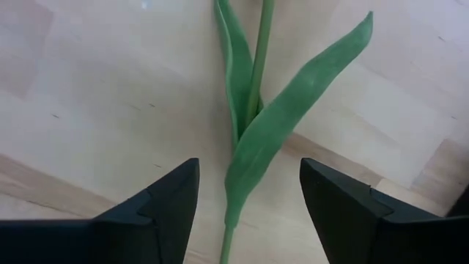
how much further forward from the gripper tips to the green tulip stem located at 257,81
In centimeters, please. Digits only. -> 1.9
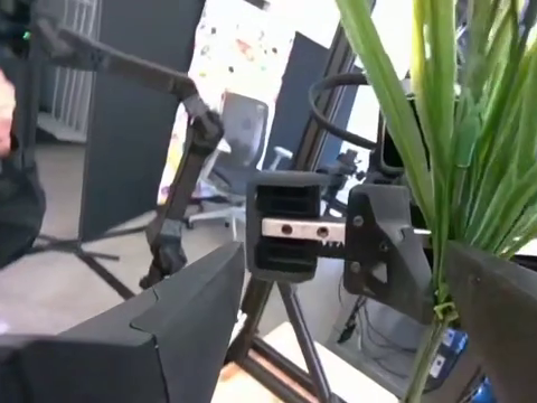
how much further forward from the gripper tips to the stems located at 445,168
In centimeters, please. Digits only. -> 1.2
